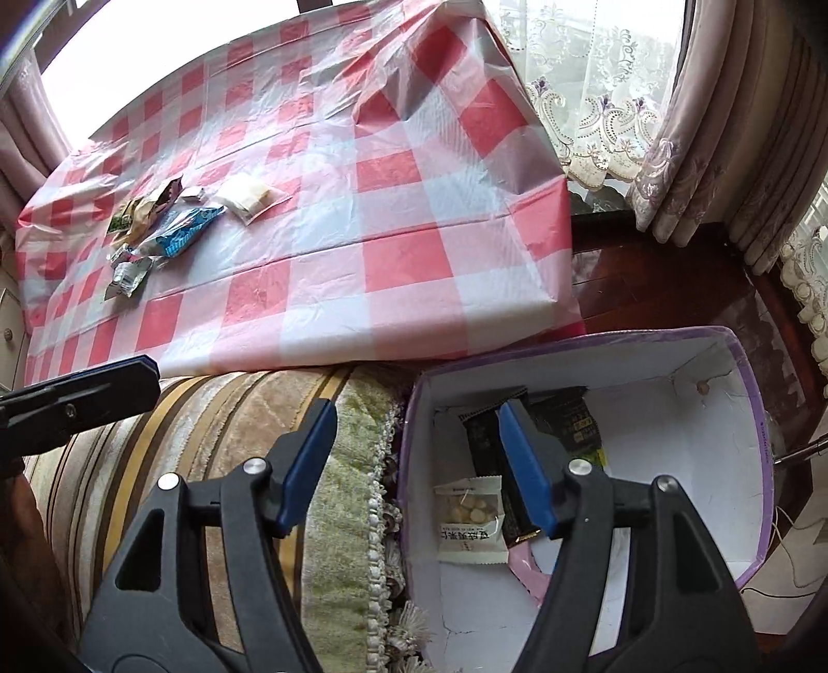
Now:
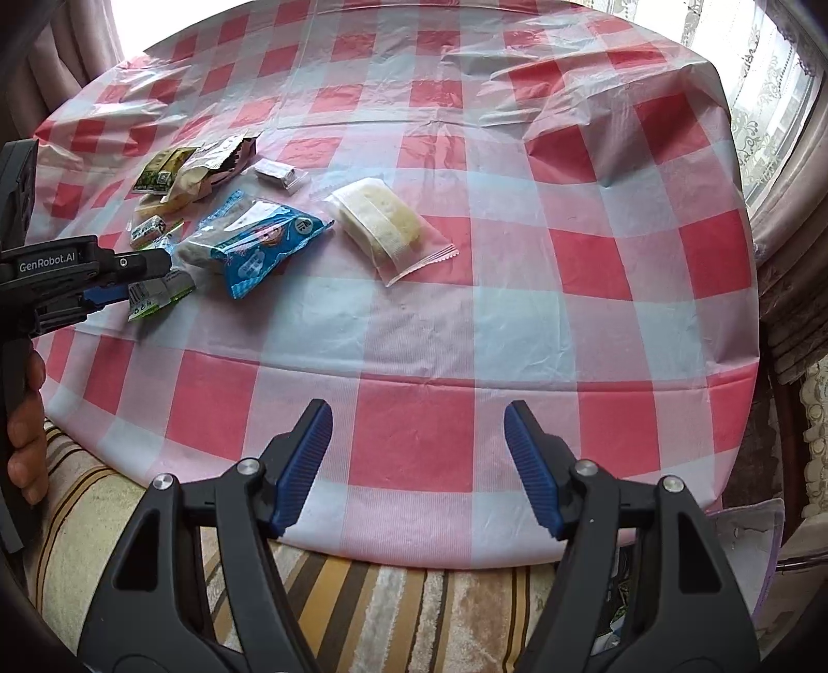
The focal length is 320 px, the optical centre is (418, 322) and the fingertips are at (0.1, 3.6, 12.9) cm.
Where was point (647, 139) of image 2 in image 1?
[423, 72]
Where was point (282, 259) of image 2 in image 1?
[195, 232]
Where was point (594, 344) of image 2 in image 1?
[379, 213]
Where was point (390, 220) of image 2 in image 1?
[249, 192]
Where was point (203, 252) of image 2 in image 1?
[152, 243]
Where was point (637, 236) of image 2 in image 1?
[429, 140]
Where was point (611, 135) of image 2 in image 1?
[401, 83]
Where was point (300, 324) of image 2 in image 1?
[205, 262]
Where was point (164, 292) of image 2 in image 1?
[134, 276]
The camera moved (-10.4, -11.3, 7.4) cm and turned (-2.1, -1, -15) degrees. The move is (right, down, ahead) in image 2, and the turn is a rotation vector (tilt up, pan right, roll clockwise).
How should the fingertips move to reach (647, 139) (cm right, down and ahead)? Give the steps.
Same point in image 1: (423, 72)
Lens distortion: too large to triangulate
Depth by eye ≈ 17.5 cm
Right of the camera ≈ 18.4 cm
Down from the camera ≈ -14.7 cm
Offset = (right, down, depth) − fingertips = (18.4, -14.7, 17.5) − (0.1, 3.6, 12.9) = (18.3, -18.3, 4.6) cm
Between the fingers? no
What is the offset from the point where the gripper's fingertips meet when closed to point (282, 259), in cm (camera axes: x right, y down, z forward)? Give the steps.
Same point in image 1: (195, 232)
Lens distortion: too large to triangulate
Depth by eye ≈ 17.0 cm
Right of the camera ≈ -7.8 cm
Down from the camera ≈ -3.6 cm
Offset = (right, down, depth) − fingertips = (-7.8, -3.6, 17.0) − (0.1, 3.6, 12.9) = (-7.9, -7.2, 4.1) cm
Between the fingers? no
